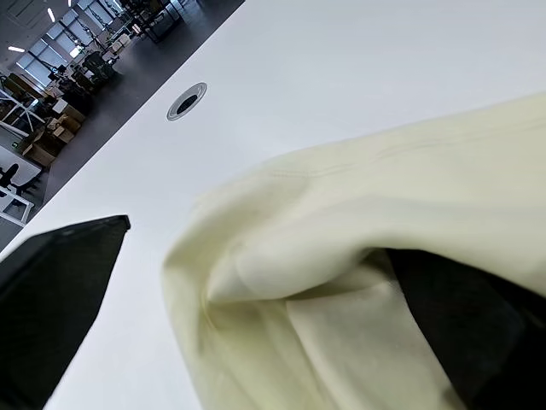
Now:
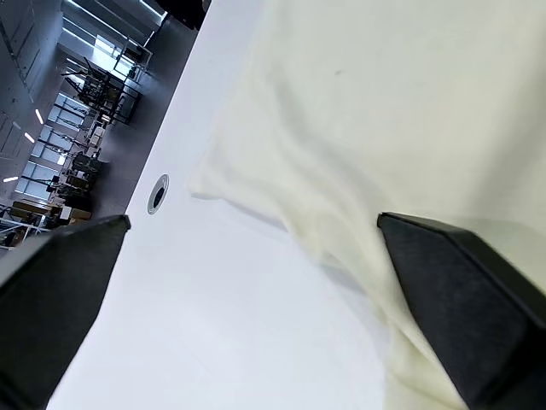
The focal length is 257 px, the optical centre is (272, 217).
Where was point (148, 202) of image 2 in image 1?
[169, 108]
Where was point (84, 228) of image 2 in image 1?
on the gripper
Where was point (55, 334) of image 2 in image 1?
on the gripper
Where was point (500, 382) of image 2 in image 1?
on the gripper
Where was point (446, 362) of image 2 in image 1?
on the gripper
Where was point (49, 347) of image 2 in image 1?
on the gripper
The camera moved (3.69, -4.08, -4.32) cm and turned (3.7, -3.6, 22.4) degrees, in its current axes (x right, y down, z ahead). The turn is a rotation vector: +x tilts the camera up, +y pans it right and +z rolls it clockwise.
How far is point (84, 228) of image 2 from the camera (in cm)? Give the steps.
Match in image 1: it moves with the camera, so can't triangulate
Estimated depth ≈ 7.5 cm
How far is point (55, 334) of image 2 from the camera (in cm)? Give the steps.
Match in image 1: it moves with the camera, so can't triangulate
Estimated depth ≈ 6.3 cm
